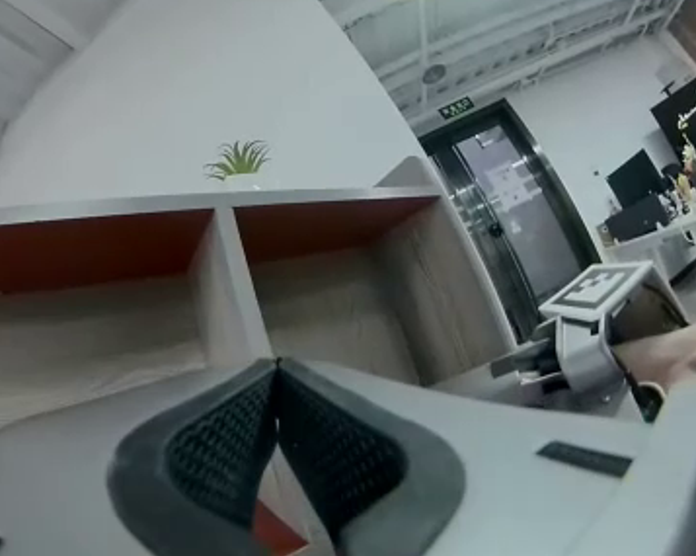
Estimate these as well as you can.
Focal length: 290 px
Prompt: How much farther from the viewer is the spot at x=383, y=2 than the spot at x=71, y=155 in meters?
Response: 0.652 m.

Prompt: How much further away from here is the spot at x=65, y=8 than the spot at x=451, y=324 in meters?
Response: 0.278 m.

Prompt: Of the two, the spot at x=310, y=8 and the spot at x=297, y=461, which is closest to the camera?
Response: The spot at x=297, y=461.

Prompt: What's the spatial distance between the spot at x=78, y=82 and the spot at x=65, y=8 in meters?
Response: 0.561 m.

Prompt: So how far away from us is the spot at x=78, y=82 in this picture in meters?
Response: 0.752 m.

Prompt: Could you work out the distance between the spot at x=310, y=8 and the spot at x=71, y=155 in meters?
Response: 0.971 m.

